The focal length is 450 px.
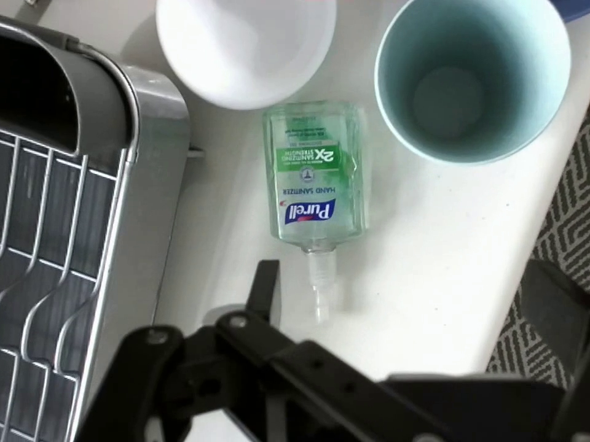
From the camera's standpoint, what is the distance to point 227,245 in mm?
393

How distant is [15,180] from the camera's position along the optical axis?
0.378m

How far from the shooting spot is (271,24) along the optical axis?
35.6 centimetres

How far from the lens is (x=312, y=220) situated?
0.329 metres

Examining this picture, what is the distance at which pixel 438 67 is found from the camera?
32.5 centimetres

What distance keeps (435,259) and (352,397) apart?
28.5 cm

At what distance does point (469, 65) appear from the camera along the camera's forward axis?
0.313 metres

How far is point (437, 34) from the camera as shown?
0.264 m

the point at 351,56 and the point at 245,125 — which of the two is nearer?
the point at 351,56

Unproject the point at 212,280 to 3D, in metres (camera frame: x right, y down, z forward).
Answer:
(-0.072, 0.053, 0.402)

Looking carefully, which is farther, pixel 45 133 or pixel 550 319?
pixel 45 133

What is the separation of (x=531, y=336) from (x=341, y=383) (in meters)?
1.345

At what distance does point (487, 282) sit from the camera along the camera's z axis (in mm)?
340

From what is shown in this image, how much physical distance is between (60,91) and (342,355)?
11.96 inches

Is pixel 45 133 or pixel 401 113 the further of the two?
pixel 401 113

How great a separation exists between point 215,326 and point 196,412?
23mm

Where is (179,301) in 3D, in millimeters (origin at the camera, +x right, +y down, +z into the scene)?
(-104, 73, 414)

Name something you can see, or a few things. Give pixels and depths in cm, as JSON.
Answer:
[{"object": "dish rack", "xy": [149, 196], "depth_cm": 30.0}, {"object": "worktop", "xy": [431, 264], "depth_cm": 35.0}, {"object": "pale blue cup", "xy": [474, 74], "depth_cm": 31.9}, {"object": "white bowl", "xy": [247, 48], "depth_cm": 36.2}, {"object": "soap bottle", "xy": [314, 177], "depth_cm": 32.4}]
